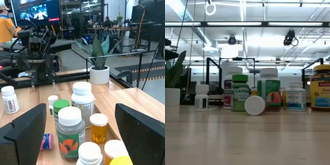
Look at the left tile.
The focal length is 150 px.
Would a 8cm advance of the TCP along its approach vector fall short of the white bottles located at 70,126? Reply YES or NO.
YES.

